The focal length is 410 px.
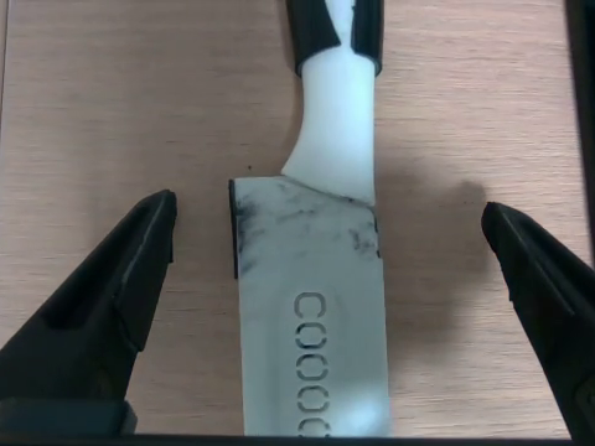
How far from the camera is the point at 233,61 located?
0.143 meters

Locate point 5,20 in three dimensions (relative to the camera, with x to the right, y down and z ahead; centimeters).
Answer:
(-9.9, -6.9, 13.8)

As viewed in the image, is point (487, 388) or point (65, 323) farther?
point (487, 388)

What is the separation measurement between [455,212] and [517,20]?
0.261 feet

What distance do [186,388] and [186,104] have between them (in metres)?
0.093

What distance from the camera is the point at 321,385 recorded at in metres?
0.117

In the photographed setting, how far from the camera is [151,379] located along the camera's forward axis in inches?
5.00

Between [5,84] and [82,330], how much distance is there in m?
0.106

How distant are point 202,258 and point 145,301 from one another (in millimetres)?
37

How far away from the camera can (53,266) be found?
5.06 inches

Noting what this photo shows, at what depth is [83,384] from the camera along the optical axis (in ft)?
0.230

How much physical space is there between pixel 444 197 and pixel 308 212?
55mm

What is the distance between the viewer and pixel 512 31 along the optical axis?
153mm

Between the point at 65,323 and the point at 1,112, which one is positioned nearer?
the point at 65,323

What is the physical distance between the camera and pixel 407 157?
0.474 feet

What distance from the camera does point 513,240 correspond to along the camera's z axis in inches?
4.14

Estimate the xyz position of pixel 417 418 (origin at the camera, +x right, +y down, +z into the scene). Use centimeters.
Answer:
(4.0, 6.5, 13.5)

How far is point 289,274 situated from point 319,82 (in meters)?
0.060

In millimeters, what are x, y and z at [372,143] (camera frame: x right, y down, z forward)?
(24, -26, 131)

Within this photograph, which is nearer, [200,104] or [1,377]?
[1,377]

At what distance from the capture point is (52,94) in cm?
13.6
